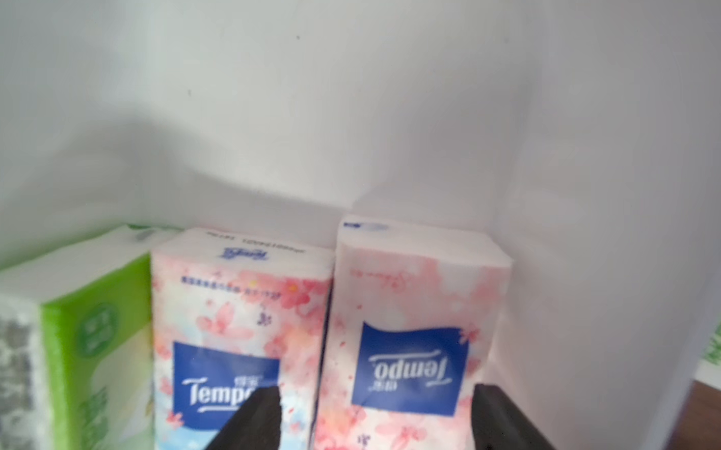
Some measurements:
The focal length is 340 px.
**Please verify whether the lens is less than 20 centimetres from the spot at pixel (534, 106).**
yep

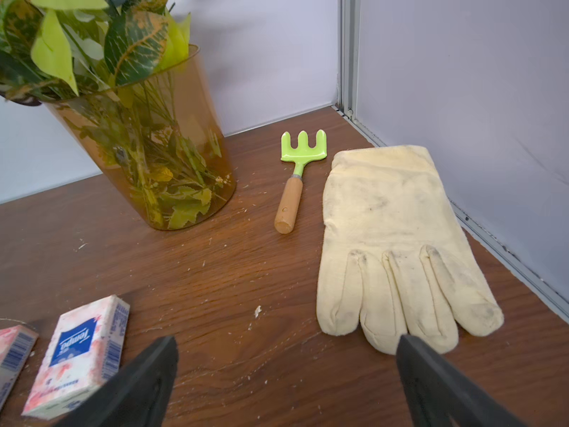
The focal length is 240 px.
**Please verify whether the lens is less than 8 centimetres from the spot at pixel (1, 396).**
nope

